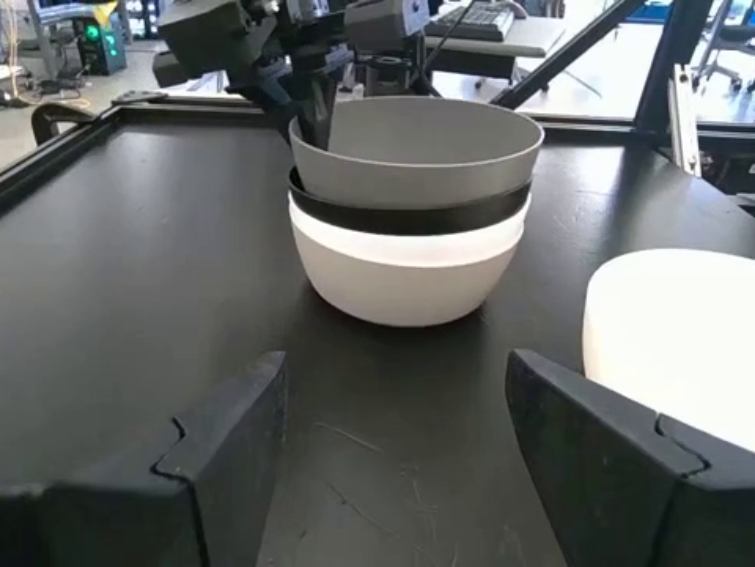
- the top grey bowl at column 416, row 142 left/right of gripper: Right.
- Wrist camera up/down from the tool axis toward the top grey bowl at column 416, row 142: Up.
